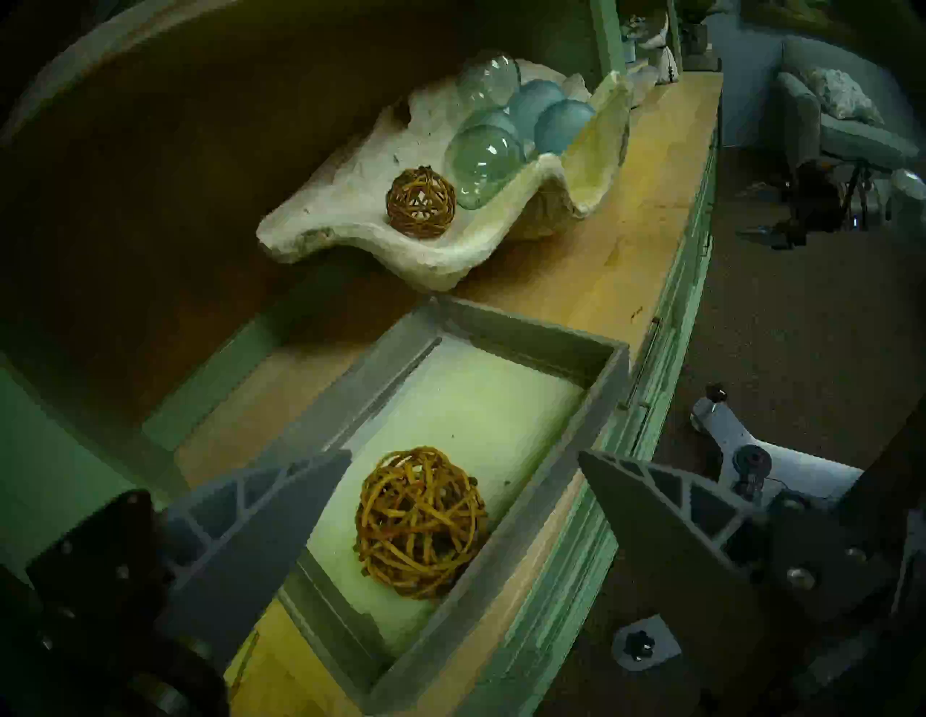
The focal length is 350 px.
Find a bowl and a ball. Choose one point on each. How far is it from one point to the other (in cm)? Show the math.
Bowl: at (346, 200), depth ≈ 39.3 cm
Ball: at (421, 522), depth ≈ 17.8 cm
Difference in the image plane ≈ 29.0 cm
Depth difference = 39.3 - 17.8 = 21.5 cm
Total distance = √(difference in the image plane² + depth difference²) = √(29.0² + 21.5²) = 36.1 cm
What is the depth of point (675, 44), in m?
0.980
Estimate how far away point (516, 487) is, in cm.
24.8
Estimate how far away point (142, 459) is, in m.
0.296
